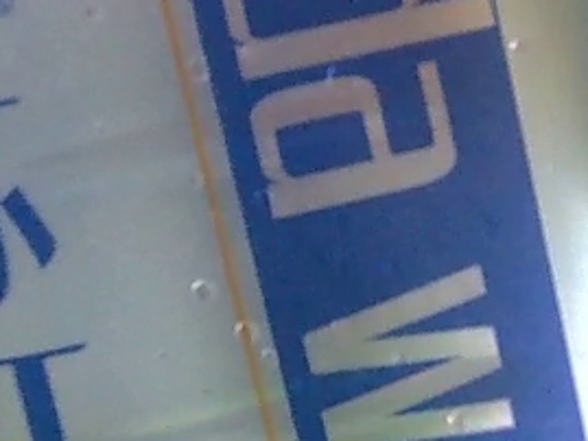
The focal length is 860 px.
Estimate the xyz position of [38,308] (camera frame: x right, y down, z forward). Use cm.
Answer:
(-1.7, 0.6, 5.9)

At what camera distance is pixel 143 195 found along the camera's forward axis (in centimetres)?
5.8

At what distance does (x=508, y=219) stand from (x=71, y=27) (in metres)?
0.031

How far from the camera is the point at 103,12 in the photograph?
0.186 feet

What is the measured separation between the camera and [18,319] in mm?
60

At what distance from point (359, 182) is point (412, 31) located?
0.011 meters

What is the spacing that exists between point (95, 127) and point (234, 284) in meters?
0.014

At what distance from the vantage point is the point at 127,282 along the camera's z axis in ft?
0.192

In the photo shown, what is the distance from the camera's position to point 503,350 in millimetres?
57

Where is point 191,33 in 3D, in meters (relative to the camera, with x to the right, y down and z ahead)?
(-0.007, -0.012, 0.057)

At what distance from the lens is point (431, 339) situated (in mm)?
57

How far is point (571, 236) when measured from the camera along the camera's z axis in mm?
56

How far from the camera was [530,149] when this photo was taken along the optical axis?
0.056m

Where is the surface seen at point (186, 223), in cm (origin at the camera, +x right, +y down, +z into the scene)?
(-0.7, 0.0, 5.8)

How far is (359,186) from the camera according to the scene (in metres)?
0.057

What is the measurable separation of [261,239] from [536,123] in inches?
0.78
